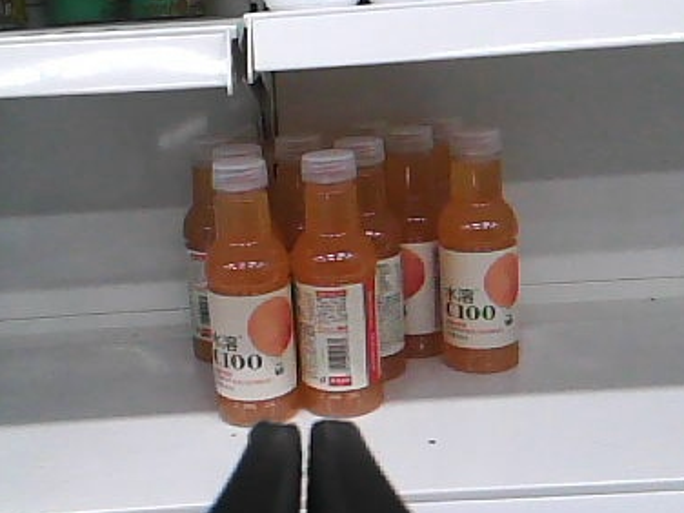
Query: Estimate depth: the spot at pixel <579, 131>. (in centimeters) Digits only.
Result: 86.1
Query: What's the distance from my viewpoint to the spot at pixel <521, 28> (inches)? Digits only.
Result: 18.8
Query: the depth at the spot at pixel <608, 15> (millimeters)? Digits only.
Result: 479
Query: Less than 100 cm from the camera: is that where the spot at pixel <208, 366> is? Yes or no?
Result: yes
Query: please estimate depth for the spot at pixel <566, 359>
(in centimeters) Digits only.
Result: 76.3
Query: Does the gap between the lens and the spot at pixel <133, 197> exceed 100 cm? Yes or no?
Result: no
